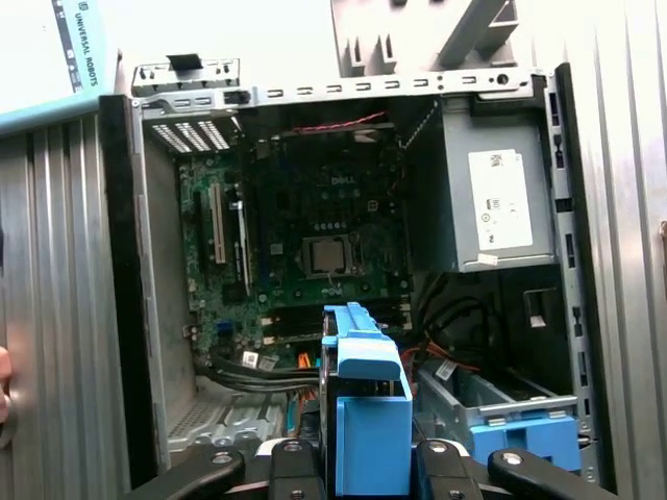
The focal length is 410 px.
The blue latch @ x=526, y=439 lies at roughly 30.8 centimeters from the camera.
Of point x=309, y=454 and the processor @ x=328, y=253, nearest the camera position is point x=309, y=454.
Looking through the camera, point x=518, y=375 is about 40.7 centimeters away.
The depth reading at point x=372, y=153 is 46.2 centimeters.
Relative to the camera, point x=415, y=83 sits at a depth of 31.0 centimeters.
